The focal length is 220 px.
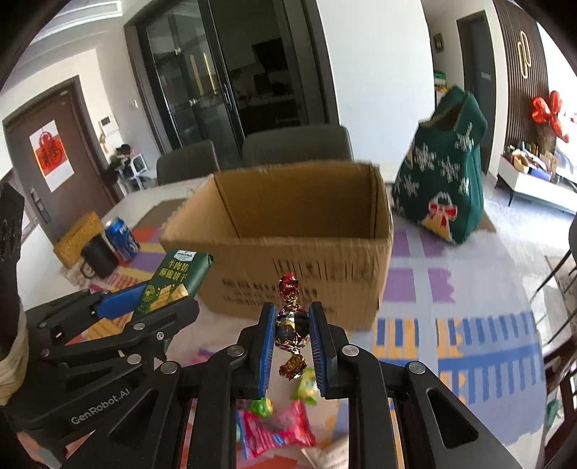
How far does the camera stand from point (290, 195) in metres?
0.304

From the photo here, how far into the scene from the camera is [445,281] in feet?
0.884

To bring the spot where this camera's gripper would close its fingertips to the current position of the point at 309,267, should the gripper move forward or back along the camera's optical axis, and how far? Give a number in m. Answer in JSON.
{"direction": "forward", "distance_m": 0.050}

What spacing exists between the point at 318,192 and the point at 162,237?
20.3cm

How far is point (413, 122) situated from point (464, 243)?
1.112 meters

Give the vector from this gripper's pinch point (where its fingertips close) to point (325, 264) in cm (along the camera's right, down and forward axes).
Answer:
(2.5, -2.4, 4.3)

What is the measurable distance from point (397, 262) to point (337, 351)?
0.280 metres

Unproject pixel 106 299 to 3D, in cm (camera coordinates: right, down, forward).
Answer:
(-13.2, 3.6, 11.4)

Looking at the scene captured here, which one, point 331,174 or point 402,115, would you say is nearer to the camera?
point 331,174

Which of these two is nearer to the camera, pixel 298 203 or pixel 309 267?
pixel 309 267

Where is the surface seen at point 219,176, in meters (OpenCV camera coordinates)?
(-0.108, -0.106, 0.306)

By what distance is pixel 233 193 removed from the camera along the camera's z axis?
32.3 cm

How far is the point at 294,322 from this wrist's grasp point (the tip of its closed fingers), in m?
0.016

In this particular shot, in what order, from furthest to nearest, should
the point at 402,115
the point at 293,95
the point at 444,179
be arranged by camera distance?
the point at 293,95 → the point at 402,115 → the point at 444,179

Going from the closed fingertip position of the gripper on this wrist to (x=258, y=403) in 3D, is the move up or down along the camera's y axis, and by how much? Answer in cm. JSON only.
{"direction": "down", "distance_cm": 12.5}

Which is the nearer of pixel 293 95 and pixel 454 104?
pixel 454 104

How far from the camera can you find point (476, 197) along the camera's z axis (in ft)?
0.851

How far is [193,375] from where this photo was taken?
66 millimetres

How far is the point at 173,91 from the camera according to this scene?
131.2 cm

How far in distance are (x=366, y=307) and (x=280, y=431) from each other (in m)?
0.151

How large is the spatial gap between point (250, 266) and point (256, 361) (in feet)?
0.423

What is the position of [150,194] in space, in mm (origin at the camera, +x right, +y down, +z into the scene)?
(-625, -238, 820)

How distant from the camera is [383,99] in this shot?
986 mm

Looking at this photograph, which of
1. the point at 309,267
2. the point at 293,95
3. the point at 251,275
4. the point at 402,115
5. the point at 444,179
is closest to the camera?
the point at 309,267

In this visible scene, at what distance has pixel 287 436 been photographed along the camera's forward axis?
155mm

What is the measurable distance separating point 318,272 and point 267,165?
24.03 inches

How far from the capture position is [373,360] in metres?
0.071
